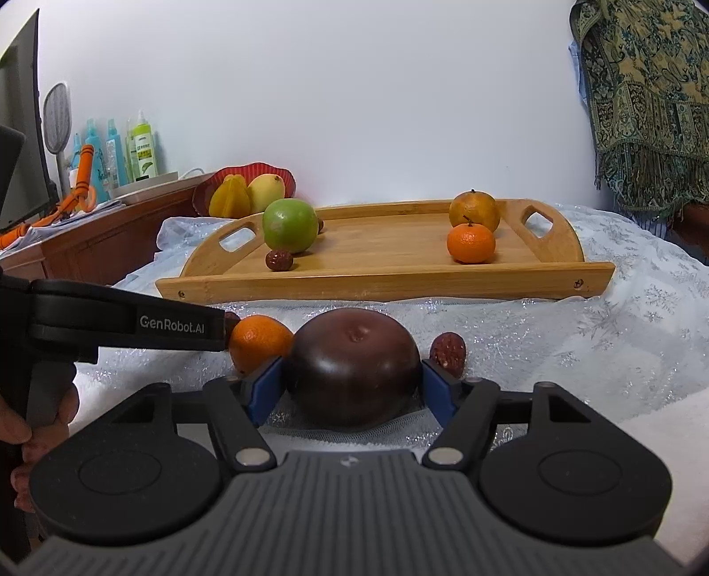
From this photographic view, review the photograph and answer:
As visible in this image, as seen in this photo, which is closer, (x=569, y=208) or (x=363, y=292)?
(x=363, y=292)

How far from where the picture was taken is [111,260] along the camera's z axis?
1.443 feet

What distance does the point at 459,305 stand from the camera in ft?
0.70

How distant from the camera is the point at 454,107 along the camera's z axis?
0.64 m

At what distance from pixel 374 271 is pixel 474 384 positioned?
0.466ft

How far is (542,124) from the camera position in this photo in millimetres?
607

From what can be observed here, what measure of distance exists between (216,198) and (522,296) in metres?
0.54

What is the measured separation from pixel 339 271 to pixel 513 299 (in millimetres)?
125

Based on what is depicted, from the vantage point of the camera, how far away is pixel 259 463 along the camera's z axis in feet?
0.18

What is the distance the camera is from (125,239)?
471 mm

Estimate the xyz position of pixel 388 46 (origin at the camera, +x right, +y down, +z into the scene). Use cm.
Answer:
(8.6, -53.0, 60.6)

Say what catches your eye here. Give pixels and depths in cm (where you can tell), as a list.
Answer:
- electric fly swatter (58, 118)
- wooden cabinet (102, 239): 41.9 cm

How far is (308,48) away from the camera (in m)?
0.64

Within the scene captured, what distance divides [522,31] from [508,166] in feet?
1.14

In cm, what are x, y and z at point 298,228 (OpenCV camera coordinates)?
(-5.1, -5.2, 31.9)

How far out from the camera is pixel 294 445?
0.446 feet

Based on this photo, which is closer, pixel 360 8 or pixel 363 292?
pixel 363 292

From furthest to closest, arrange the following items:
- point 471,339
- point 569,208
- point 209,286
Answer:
point 569,208, point 209,286, point 471,339
